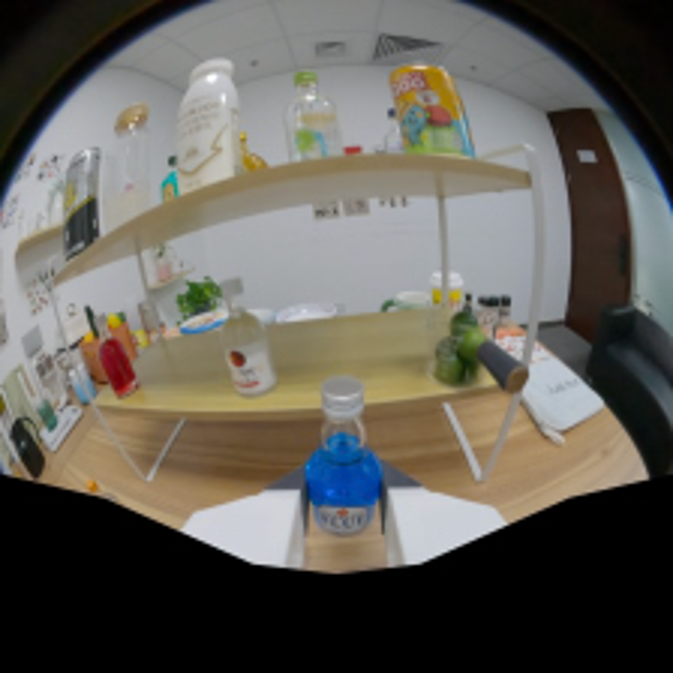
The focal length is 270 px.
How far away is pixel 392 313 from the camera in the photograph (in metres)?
0.357

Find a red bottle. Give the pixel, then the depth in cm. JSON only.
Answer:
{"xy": [118, 365], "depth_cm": 21.5}

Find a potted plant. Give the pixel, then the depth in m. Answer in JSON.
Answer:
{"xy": [199, 298], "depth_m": 1.307}

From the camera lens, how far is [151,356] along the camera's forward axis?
12.93 inches

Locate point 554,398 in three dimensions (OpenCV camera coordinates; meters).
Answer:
(0.371, 0.102, 0.320)

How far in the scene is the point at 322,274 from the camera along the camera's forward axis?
1.990 meters

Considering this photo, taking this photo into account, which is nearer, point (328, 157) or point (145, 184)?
point (328, 157)

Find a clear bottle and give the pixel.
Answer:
(310, 118)

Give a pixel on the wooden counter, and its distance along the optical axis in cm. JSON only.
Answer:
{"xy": [377, 395], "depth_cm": 20.0}

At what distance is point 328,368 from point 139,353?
740 mm

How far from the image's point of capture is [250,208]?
0.242 metres

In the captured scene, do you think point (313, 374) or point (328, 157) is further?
point (313, 374)

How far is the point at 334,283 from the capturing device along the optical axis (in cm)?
201.9

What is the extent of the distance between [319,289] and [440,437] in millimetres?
1804

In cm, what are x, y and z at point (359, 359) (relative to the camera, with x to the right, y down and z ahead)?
(2.2, 2.0, 25.5)

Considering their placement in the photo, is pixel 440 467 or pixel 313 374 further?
pixel 440 467

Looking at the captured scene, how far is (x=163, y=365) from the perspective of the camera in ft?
0.964

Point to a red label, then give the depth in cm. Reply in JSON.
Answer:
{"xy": [247, 362], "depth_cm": 19.8}

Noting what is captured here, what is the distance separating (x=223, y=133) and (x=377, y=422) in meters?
0.406

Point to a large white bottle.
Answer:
(208, 121)

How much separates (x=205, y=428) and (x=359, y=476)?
0.404 meters

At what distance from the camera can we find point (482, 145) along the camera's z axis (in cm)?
145.8

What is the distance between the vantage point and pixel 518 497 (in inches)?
8.32
